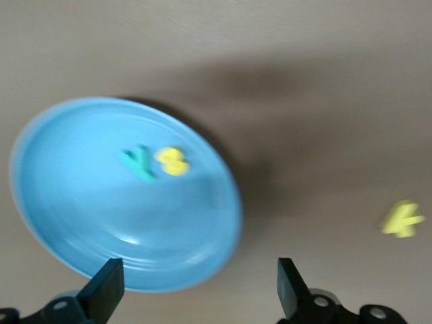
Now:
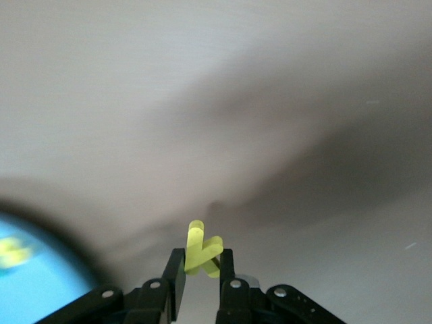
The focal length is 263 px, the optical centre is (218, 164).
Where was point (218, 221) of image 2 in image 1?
[349, 187]
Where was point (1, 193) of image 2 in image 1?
[176, 106]
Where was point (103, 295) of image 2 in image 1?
on the gripper
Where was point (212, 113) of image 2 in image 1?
[398, 103]
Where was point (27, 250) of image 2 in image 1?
[183, 163]
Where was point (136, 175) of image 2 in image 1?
[307, 131]
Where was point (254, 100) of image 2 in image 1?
out of view
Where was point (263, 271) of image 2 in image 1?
[359, 234]
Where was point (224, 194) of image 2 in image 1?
[367, 168]
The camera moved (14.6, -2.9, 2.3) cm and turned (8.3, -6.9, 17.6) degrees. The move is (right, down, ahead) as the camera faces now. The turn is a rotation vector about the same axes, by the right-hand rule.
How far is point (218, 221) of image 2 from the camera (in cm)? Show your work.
In image 1: (349, 187)
Lens distortion: small
With the camera's turn undone = (349, 187) rotated by (-8.3, 6.9, -17.6) degrees = (400, 179)
Shift in x = 400 − 218 = 182 px
Pixels from centre = 400 − 218 = 182 px
Depth = (focal length × move right − pixels from centre × move ahead) / shift = (263 × 14.6 − 182 × 2.3) / 182 = (3839.8 − 418.6) / 182 = 3421.2 / 182 = 18.8 cm
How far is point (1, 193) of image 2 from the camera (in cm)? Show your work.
In image 1: (176, 106)
Lens distortion: small
With the camera's turn undone = (176, 106) rotated by (-8.3, 6.9, -17.6) degrees = (199, 155)
Shift in x = 199 − 1 = 198 px
Pixels from centre = 199 − 218 = -19 px
Depth = (focal length × move right − pixels from centre × move ahead) / shift = (263 × 14.6 − (-19) × 2.3) / 198 = (3839.8 − (-43.7)) / 198 = 3883.5 / 198 = 19.6 cm
